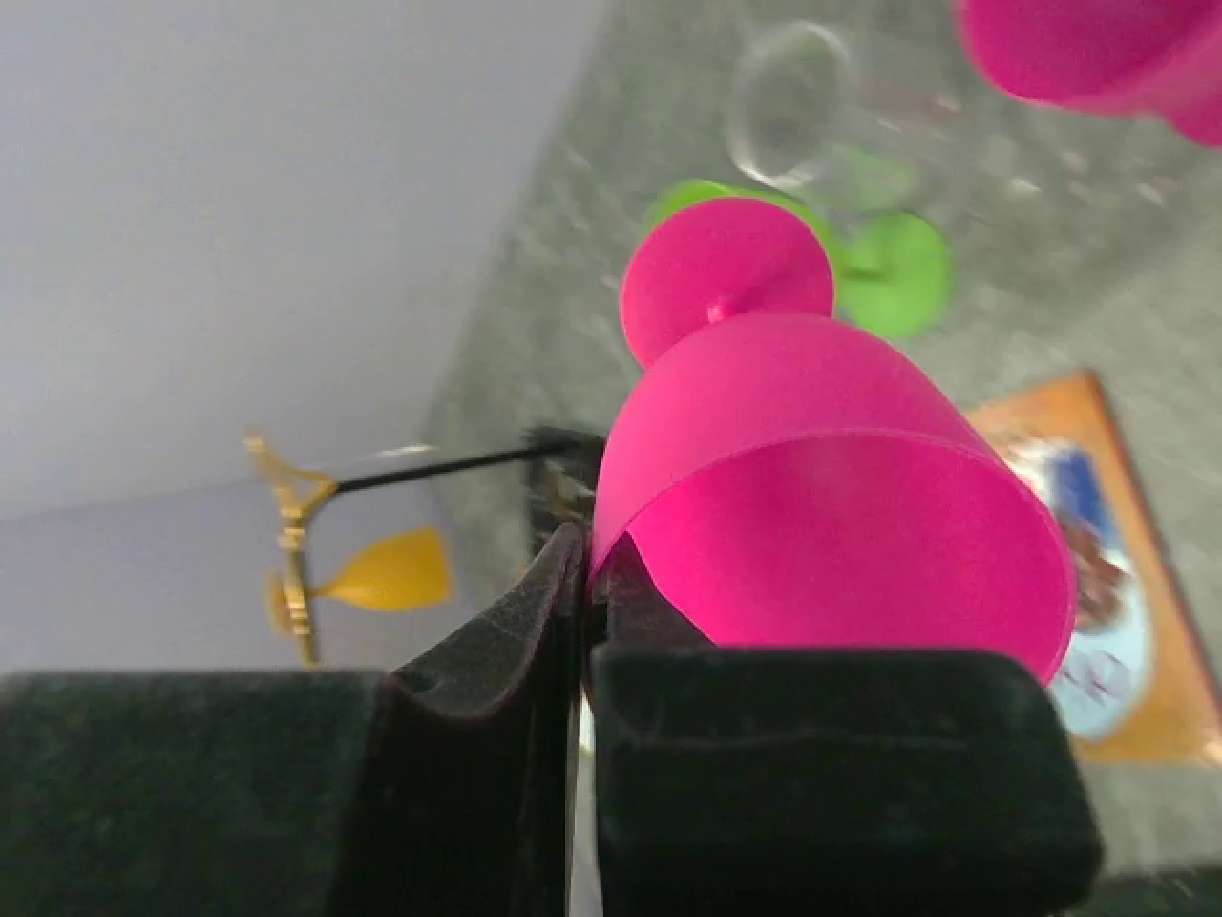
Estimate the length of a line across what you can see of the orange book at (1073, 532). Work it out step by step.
Actual size ~ 19.6 cm
Edge pixels: (1021, 392), (1159, 760)
Size in the image = sqrt((1159 - 1021)**2 + (760 - 392)**2) = 393 px
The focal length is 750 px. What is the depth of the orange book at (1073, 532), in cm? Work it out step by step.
Distance from the camera = focal length * actual size / size in the image = 750 * 19.6 / 393 = 37.4 cm
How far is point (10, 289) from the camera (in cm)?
60.7
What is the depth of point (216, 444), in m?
0.909
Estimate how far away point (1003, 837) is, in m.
0.030
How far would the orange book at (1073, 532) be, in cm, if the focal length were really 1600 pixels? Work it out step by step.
Distance from the camera = focal length * actual size / size in the image = 1600 * 19.6 / 393 = 79.8 cm
